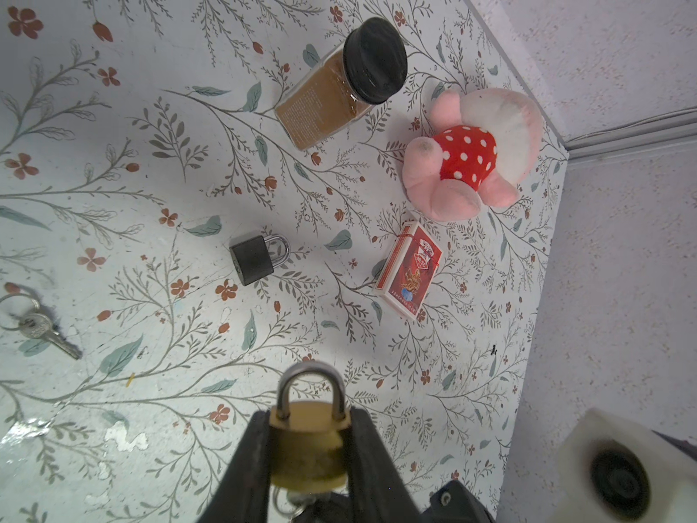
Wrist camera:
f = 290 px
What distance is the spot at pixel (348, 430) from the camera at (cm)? 8.2 cm or so.
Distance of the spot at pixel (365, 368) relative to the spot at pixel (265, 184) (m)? My estimate is 0.210 m.
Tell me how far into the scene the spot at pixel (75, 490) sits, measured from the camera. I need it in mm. That's 173 mm.
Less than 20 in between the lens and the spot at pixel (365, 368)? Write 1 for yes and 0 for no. 1
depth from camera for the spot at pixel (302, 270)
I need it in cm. Roughly 27.3 cm from the viewpoint.
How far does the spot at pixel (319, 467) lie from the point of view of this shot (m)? The camera is 0.069 m from the spot at pixel (319, 467).
